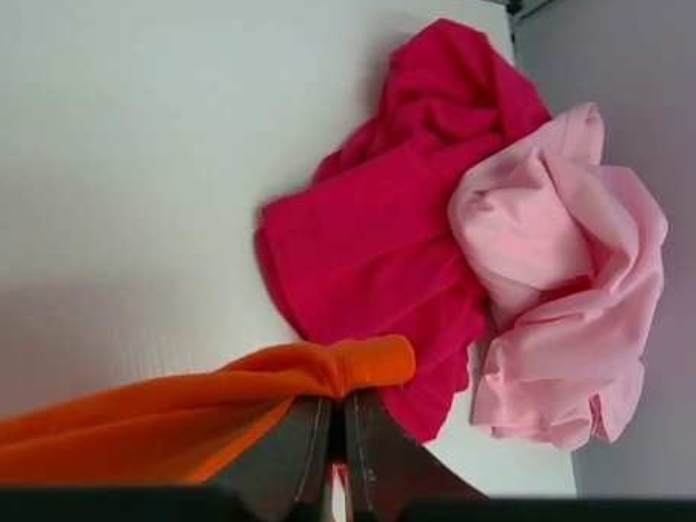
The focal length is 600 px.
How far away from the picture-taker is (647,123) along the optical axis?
1.768ft

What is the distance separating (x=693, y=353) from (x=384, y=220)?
0.310 metres

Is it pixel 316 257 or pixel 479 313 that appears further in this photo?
pixel 479 313

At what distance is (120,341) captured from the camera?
0.351 metres

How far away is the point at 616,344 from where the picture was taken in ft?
1.393

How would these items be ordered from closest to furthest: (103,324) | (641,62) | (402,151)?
(103,324)
(402,151)
(641,62)

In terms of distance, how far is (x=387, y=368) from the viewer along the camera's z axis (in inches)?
5.16

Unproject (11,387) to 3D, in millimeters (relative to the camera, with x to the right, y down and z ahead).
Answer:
(-182, 68, 317)

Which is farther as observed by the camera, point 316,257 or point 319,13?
point 319,13

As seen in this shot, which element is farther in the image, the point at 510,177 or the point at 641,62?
the point at 641,62

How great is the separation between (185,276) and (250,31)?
18.0 centimetres

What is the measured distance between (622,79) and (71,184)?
472 mm

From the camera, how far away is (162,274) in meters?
0.371

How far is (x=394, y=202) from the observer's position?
422 millimetres

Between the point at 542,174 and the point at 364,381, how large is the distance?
12.52 inches

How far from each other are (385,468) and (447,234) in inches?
14.46

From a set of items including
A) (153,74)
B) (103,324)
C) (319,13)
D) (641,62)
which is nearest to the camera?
(103,324)

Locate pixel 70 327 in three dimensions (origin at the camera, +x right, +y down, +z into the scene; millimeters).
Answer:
(-158, 38, 338)

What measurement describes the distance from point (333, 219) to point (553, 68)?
0.339 metres

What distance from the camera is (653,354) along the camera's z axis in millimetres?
544

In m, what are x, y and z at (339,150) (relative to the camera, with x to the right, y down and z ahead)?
(-0.006, -0.082, 0.455)

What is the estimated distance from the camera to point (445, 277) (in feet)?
1.404

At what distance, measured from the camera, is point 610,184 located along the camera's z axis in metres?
0.437
